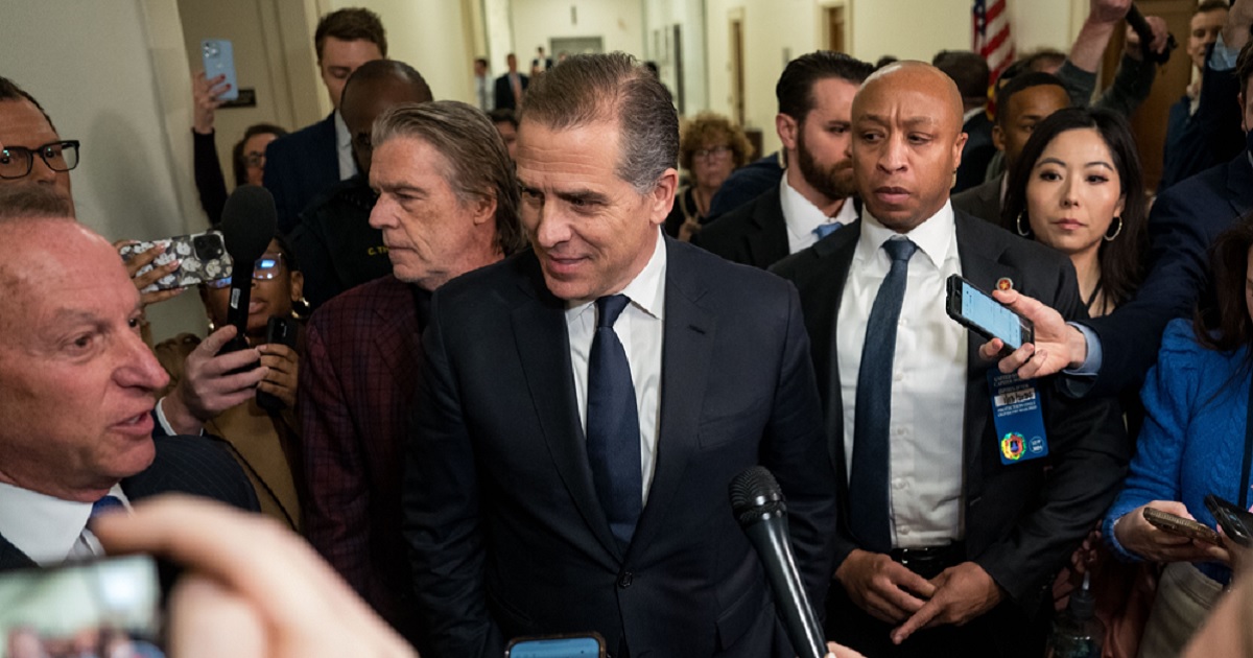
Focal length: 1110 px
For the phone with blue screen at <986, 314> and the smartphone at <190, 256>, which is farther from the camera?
The smartphone

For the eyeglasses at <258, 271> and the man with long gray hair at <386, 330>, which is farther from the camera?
The eyeglasses

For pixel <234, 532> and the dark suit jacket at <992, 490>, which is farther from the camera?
The dark suit jacket at <992, 490>

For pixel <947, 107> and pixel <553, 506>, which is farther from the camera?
Pixel <947, 107>

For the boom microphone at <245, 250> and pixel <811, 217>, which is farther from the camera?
Pixel <811, 217>

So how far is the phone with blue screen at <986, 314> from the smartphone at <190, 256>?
Roughly 1.05 metres

